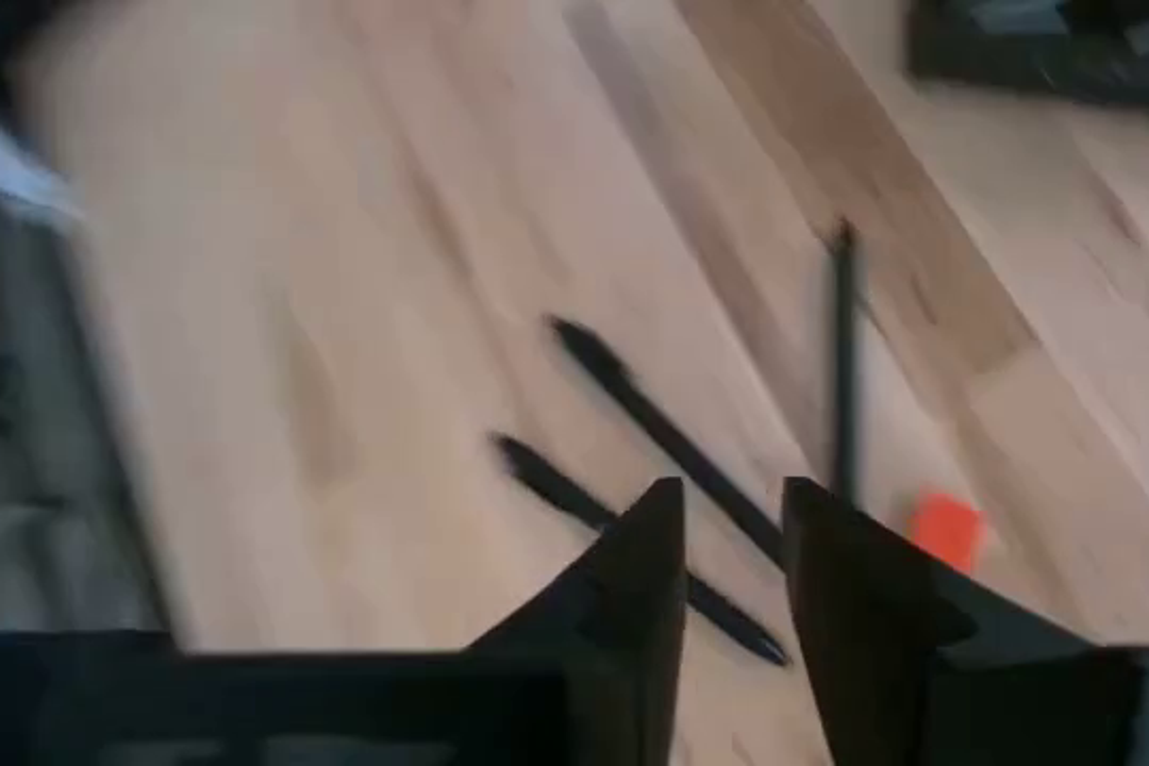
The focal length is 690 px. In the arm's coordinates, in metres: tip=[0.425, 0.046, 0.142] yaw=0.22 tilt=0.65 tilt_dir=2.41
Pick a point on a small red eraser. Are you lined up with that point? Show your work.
Small red eraser: pixel (945, 528)
Going straight down, the gripper lands at: (876, 496)
Error right in the image ≈ 0.022 m
Error up in the image ≈ -0.011 m
Image right, in the arm's axes = (cos(yaw), sin(yaw)) = (cos(0.22), sin(0.22)) = (0.976, 0.218)
Image up, in the arm's axes = (-sin(yaw), cos(yaw)) = (-0.218, 0.976)
Move = error right × image right + error up × image up = 0.022 × (0.976, 0.218) + (-0.011) × (-0.218, 0.976) = (0.024, -0.006) m
Target = tip + move = (0.425, 0.046) + (0.024, -0.006) = (0.449, 0.040) m
Length of the move = √(0.024² + (-0.006)²) = 0.025 m
Lined up (within 0.02 m)? 0.025 ≥ 0.02, so no
